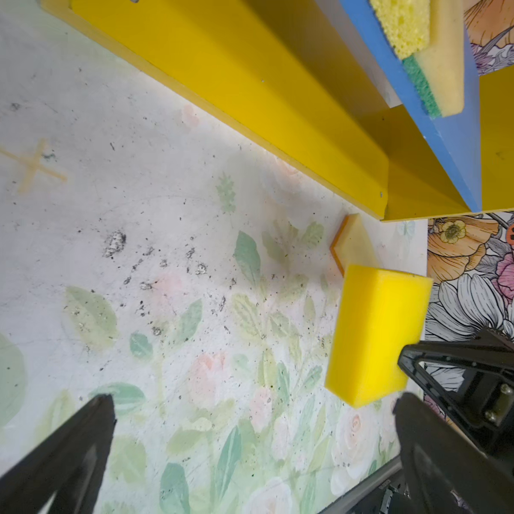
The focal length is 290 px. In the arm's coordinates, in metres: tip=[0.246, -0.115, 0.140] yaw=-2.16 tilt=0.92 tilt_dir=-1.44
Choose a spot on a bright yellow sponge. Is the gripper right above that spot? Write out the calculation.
Bright yellow sponge: at (401, 27)
Where the gripper would land: (109, 345)
Gap right in the picture ≈ 0.086 m
Gap up in the picture ≈ 0.162 m
Picture right, in the arm's axes = (cos(yaw), sin(yaw)) = (cos(-2.16), sin(-2.16)) = (-0.556, -0.831)
Picture up, in the arm's axes = (-sin(yaw), cos(yaw)) = (0.831, -0.556)
Move = gap right × picture right + gap up × picture up = 0.086 × (-0.556, -0.831) + 0.162 × (0.831, -0.556) = (0.087, -0.162) m
Target = tip + move = (0.246, -0.115) + (0.087, -0.162) = (0.333, -0.277) m
Length of the move = √(0.087² + (-0.162)²) = 0.184 m
Lined up (within 0.02 m)? 0.184 ≥ 0.02, so no
